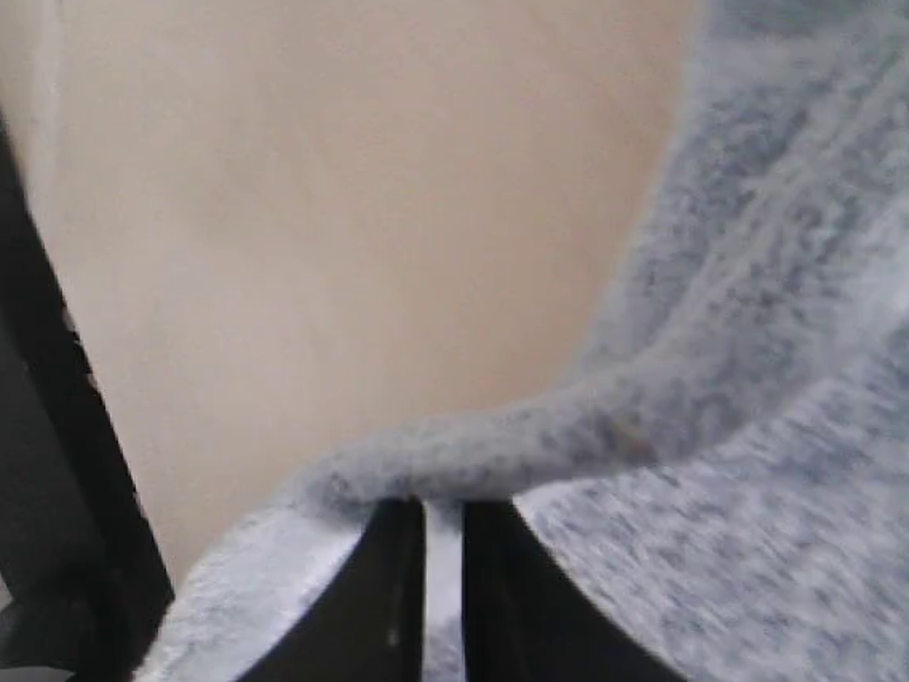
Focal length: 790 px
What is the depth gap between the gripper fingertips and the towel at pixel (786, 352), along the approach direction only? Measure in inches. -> 0.4 inches
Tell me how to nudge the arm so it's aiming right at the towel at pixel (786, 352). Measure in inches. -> 2.1 inches to the right / 1.1 inches up
